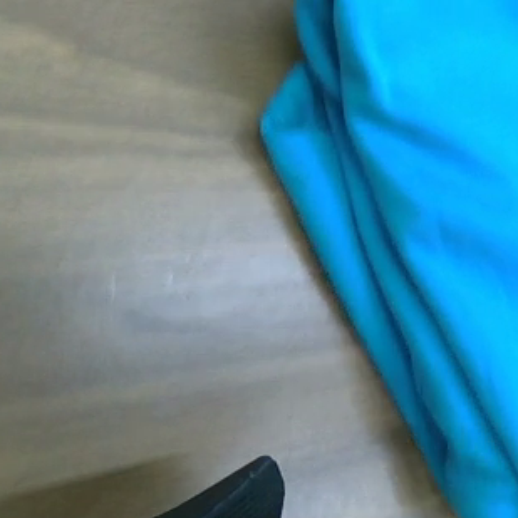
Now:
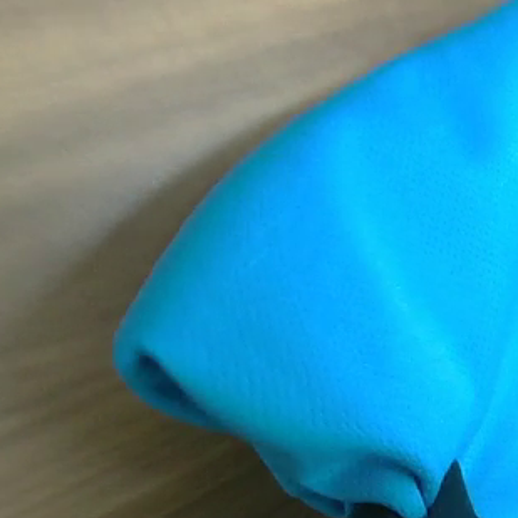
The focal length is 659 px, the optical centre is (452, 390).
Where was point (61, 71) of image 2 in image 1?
out of view
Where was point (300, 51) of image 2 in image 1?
out of view
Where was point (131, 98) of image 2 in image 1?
out of view
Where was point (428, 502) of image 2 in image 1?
on the gripper
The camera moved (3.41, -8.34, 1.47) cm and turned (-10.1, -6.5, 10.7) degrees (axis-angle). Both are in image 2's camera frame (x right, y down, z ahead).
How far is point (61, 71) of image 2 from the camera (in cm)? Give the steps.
In image 1: out of view, so can't triangulate
Depth ≈ 14.1 cm
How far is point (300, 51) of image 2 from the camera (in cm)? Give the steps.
In image 1: out of view, so can't triangulate
Depth ≈ 17.1 cm
